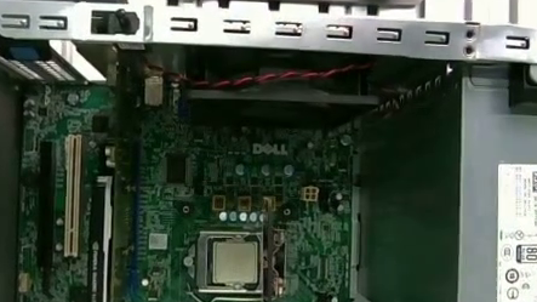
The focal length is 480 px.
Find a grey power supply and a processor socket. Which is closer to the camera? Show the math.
Grey power supply: at (490, 218), depth ≈ 22.5 cm
Processor socket: at (229, 268), depth ≈ 35.3 cm
Depths: 22.5 < 35.3
Closer to the camera: grey power supply
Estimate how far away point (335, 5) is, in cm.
38.0
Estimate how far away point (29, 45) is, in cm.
21.8
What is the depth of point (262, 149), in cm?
36.1
